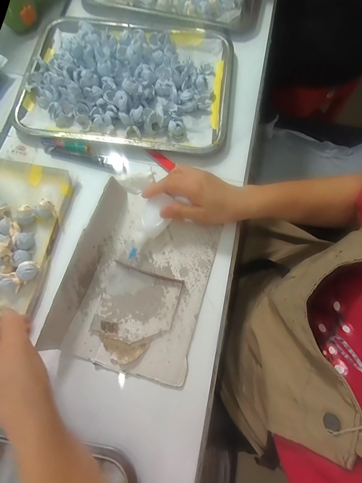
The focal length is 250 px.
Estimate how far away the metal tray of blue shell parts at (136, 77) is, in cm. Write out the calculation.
Edge pixels: (24, 72), (230, 95)
True span ≈ 34.9 cm
Span in the image = √((230 − 24)² + (95 − 72)²) = 207 px
Depth = focal length × true span / span in the image = 250 × 34.9 / 207 = 42.1 cm
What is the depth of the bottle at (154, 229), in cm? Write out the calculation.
Edge pixels: (154, 196), (135, 257)
True span ≈ 9.0 cm
Span in the image = √((154 − 135)² + (257 − 196)²) = 64 px
Depth = focal length × true span / span in the image = 250 × 9.0 / 64 = 35.2 cm
